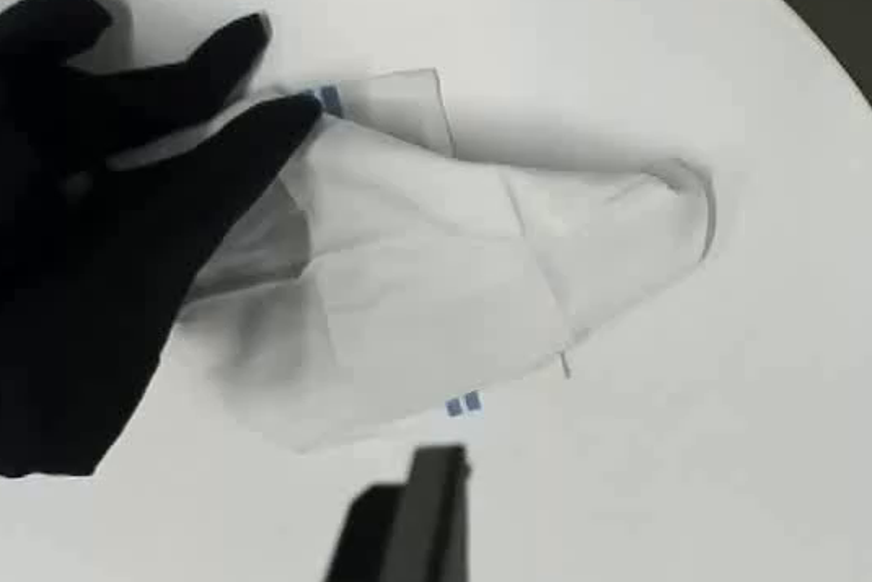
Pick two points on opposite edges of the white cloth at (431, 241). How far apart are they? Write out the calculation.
Real size ≈ 21.5 cm
Edges: (332, 88), (519, 375)
Size in the image = √((519 - 332)² + (375 - 88)²) = 343 px
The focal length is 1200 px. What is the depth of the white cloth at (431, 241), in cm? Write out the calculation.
Distance from the camera = focal length · real size / size in the image = 1200 · 21.5 / 343 = 75.2 cm
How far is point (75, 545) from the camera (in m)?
0.893
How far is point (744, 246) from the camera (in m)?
0.749
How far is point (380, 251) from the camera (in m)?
0.751
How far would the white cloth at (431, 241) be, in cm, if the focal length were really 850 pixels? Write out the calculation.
Distance from the camera = focal length · real size / size in the image = 850 · 21.5 / 343 = 53.3 cm
